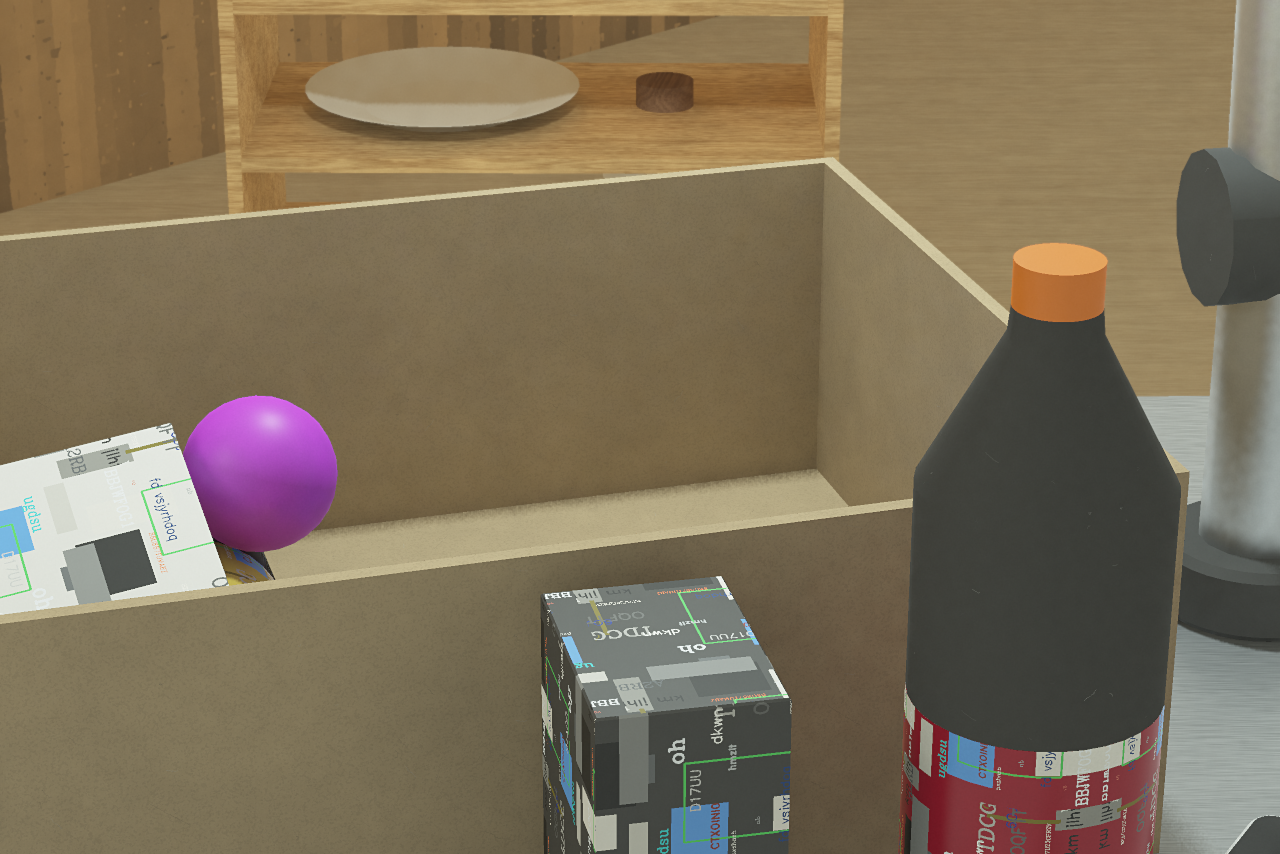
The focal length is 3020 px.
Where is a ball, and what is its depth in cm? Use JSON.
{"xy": [261, 472], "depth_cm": 125.9}
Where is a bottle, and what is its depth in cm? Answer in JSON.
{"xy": [1040, 591], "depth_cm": 96.9}
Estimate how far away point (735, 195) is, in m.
1.498
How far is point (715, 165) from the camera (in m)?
2.601
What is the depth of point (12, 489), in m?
1.242
